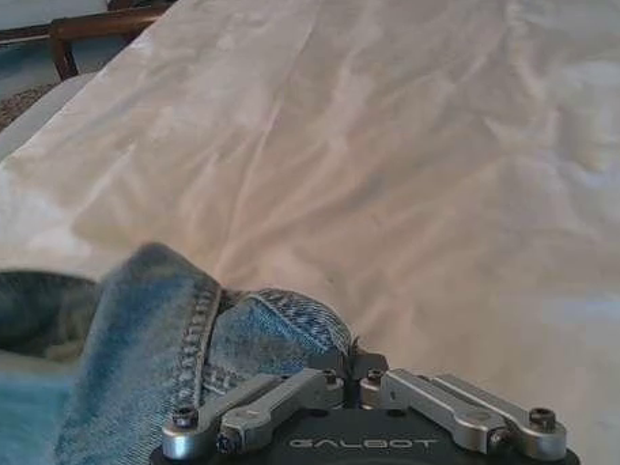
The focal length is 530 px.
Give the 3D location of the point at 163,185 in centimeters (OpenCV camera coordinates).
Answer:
(-18.9, -6.1, 69.2)

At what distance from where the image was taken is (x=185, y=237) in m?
0.63

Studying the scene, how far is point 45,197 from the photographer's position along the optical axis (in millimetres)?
717

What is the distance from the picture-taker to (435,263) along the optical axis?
1.698 ft

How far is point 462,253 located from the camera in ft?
1.71

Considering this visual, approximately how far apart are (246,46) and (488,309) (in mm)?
783

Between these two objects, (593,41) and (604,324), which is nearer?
(604,324)

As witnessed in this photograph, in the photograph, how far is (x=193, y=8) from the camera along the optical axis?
130.3 centimetres

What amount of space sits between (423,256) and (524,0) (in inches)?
29.98

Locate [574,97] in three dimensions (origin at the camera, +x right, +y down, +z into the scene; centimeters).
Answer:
(34.3, -17.5, 68.1)

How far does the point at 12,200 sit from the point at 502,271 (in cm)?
63.1

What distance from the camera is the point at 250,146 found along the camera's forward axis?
72.8 cm

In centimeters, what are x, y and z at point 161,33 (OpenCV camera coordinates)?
(-33.4, -44.7, 120.1)

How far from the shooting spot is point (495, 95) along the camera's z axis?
0.74 meters

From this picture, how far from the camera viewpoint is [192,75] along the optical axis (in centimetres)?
100.4

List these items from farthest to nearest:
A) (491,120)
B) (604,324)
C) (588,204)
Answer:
(491,120)
(588,204)
(604,324)

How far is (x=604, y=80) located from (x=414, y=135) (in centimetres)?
26.1

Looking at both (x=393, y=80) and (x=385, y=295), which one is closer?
(x=385, y=295)

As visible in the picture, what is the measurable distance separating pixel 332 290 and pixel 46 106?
1.29m

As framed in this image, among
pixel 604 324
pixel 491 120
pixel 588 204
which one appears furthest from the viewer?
pixel 491 120

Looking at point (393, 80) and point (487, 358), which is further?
point (393, 80)

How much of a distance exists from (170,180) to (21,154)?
0.30 meters

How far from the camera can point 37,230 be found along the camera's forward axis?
2.215 feet
